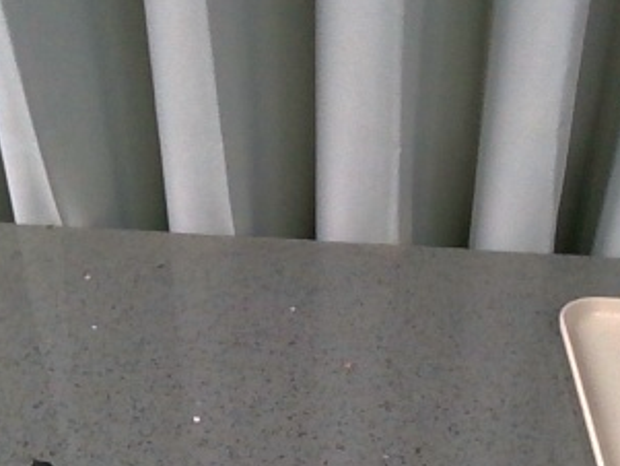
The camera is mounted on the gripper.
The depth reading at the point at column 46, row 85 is 0.657 metres.
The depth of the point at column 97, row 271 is 0.663 metres.
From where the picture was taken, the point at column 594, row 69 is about 0.646 metres away.
